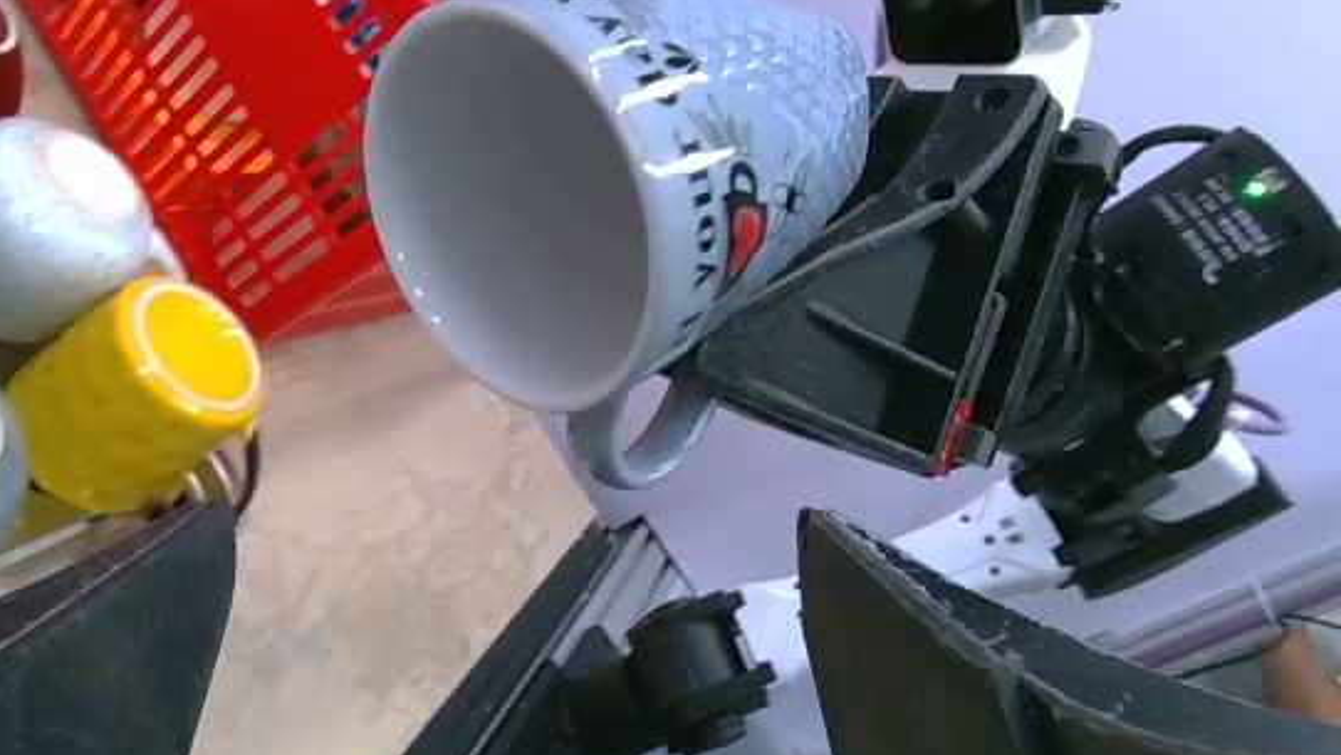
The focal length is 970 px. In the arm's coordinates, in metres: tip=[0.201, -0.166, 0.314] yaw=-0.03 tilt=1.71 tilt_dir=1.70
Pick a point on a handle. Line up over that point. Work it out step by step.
Handle: pixel (679, 424)
Going straight down, the gripper lands: below the picture
Gap right in the picture ≈ 0.037 m
Gap up in the picture ≈ 0.046 m
Picture right, in the arm's axes = (cos(yaw), sin(yaw)) = (cos(-0.03), sin(-0.03)) = (1.000, -0.030)
Picture up, in the arm's axes = (-sin(yaw), cos(yaw)) = (0.030, 1.000)
Move = gap right · picture right + gap up · picture up = 0.037 · (1.000, -0.030) + 0.046 · (0.030, 1.000) = (0.038, 0.045) m
New position = tip + move = (0.201, -0.166) + (0.038, 0.045) = (0.239, -0.121) m
Length of the move = √(0.038² + 0.045²) = 0.059 m
Lined up before the move (within 0.02 m)? 0.059 ≥ 0.02, so no
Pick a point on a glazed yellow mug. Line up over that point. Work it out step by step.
Glazed yellow mug: pixel (149, 377)
Going straight down, the gripper lands: below the picture
Gap right in the picture ≈ -0.003 m
Gap up in the picture ≈ 0.223 m
Picture right, in the arm's axes = (cos(yaw), sin(yaw)) = (cos(-0.03), sin(-0.03)) = (1.000, -0.030)
Picture up, in the arm's axes = (-sin(yaw), cos(yaw)) = (0.030, 1.000)
Move = gap right · picture right + gap up · picture up = -0.003 · (1.000, -0.030) + 0.223 · (0.030, 1.000) = (0.004, 0.223) m
New position = tip + move = (0.201, -0.166) + (0.004, 0.223) = (0.205, 0.057) m
Length of the move = √(0.004² + 0.223²) = 0.223 m
Lined up before the move (within 0.02 m)? 0.223 ≥ 0.02, so no
